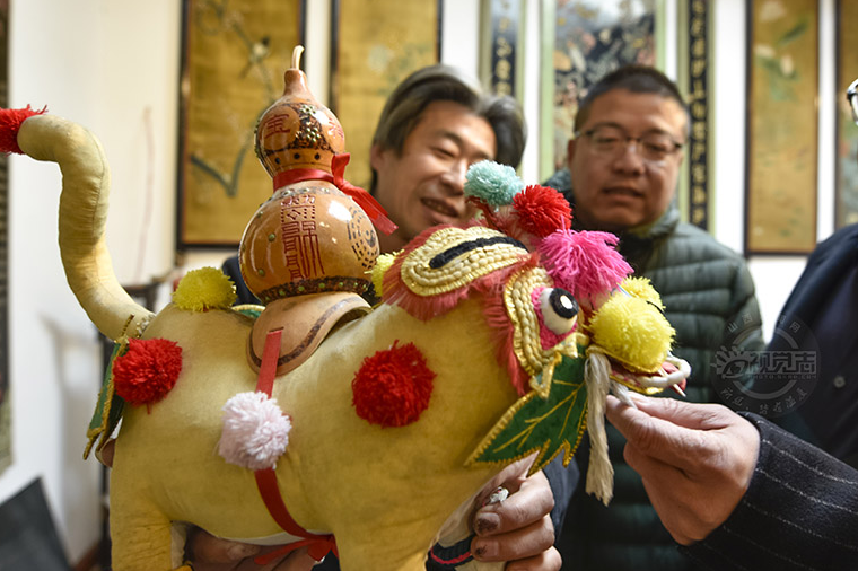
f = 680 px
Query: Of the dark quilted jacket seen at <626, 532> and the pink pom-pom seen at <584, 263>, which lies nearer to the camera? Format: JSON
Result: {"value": "pink pom-pom"}
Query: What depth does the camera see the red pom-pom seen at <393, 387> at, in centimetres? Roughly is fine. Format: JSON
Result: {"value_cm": 39}
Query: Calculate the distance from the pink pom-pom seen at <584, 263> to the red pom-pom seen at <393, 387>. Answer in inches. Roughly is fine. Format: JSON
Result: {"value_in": 5}
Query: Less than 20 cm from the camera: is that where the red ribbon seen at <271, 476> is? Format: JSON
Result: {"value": false}
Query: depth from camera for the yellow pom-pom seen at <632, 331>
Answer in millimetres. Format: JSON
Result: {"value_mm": 408}
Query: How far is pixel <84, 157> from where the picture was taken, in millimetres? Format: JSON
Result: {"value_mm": 463}
